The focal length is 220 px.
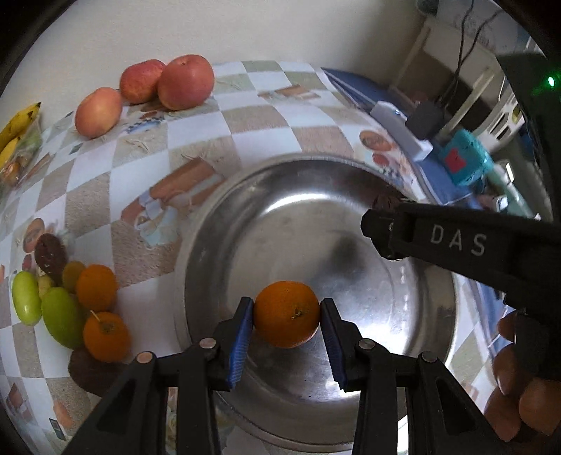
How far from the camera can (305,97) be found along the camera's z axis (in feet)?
0.90

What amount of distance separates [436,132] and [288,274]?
30.5 centimetres

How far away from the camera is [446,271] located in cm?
16.3

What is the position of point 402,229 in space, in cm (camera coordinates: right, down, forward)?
(4.1, -0.6, 6.6)

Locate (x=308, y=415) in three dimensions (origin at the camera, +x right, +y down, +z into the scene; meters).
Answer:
(0.017, 0.118, 0.116)

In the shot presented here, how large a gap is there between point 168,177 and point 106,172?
81 millimetres

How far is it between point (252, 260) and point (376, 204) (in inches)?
4.04

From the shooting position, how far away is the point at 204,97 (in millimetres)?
210

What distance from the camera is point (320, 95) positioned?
28.6 cm

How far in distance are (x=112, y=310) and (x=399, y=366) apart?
18.6 cm

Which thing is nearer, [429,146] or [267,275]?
[267,275]

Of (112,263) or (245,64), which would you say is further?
(245,64)

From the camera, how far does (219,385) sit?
0.06 m

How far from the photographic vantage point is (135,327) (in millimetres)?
122

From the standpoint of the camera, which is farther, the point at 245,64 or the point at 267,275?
the point at 245,64

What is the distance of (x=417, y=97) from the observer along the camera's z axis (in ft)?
1.23

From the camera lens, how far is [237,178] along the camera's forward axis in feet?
0.49

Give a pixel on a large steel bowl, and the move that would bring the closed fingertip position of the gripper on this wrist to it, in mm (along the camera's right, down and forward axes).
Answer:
(351,196), offset (64, -82, 64)
